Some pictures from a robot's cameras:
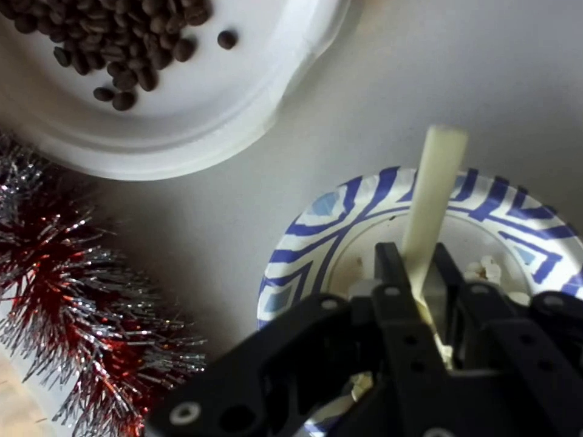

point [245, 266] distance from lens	24.2 cm
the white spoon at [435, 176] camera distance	13.2 cm
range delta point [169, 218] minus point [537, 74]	6.6 cm
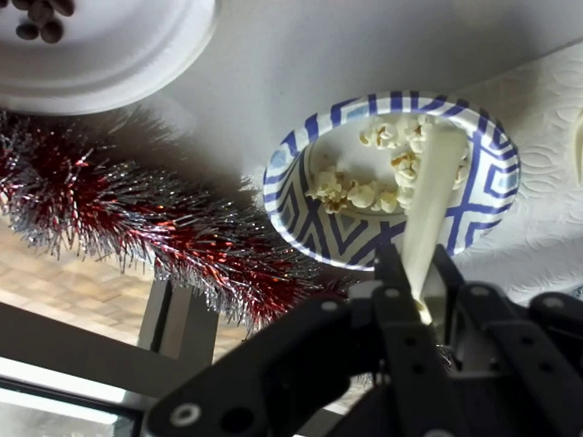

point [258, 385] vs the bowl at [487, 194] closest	point [258, 385]
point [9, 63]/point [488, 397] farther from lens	point [9, 63]
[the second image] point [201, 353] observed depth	53.7 cm
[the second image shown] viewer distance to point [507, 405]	8.4 cm
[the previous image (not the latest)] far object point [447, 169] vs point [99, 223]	point [99, 223]
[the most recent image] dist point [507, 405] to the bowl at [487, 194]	19.2 cm
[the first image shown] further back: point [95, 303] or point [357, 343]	point [95, 303]
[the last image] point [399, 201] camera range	28.8 cm
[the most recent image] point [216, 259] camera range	31.4 cm
